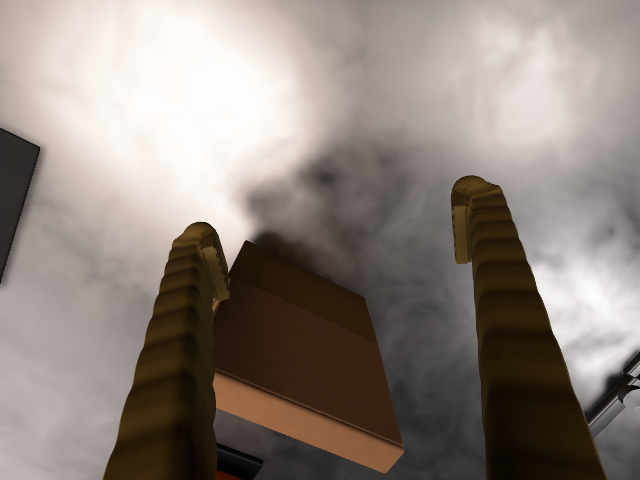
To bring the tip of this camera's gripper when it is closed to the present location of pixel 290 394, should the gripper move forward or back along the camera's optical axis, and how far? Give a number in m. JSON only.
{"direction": "back", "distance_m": 0.053}

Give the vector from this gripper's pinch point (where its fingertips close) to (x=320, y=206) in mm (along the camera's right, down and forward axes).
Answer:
(-9, -22, 78)

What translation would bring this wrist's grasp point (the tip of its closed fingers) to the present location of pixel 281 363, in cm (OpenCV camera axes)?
(-2.9, 7.2, -3.7)

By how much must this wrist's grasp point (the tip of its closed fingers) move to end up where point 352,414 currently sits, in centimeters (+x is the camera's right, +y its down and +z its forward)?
(0.8, 9.6, -4.3)

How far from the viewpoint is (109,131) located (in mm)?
287

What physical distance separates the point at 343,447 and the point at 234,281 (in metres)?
0.116

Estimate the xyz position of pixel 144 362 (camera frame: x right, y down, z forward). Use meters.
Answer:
(-0.053, 0.037, 0.112)

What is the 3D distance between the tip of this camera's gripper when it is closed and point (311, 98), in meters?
0.114

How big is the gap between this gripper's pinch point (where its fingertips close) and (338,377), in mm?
87

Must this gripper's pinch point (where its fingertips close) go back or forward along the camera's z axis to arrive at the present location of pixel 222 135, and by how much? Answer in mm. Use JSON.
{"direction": "forward", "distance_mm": 57}

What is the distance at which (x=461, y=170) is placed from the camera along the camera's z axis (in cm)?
30.4

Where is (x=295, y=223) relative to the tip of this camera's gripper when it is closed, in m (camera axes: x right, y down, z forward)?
(-0.030, -0.008, 0.082)

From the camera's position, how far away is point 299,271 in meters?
0.316

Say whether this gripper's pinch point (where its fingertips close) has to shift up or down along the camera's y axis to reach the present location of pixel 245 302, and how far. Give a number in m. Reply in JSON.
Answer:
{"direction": "down", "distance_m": 0.045}

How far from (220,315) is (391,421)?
0.109 m

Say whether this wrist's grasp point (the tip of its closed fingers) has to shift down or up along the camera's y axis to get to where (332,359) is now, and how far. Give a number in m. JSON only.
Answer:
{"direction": "down", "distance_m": 0.078}

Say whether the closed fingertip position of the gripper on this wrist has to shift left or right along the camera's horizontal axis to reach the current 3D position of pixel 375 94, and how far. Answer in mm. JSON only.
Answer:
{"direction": "right", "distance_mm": 33}

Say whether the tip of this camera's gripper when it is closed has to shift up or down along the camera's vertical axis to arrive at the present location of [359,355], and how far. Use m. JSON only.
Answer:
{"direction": "down", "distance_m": 0.081}

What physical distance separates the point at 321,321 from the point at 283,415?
0.084 meters

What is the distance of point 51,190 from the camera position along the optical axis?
0.301m
